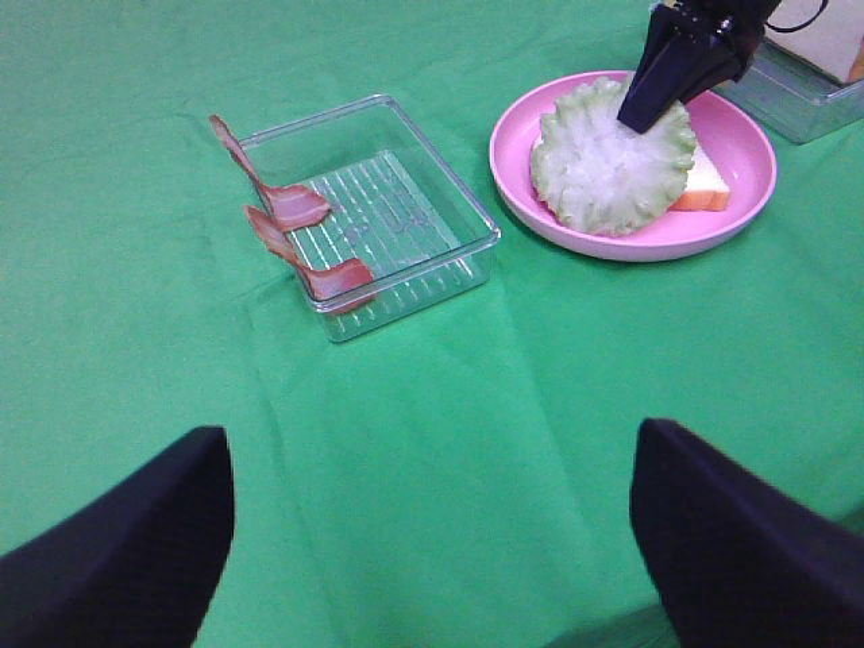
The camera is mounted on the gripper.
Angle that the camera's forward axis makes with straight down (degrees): 38
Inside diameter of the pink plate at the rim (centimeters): 20
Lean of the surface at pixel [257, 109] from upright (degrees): 90
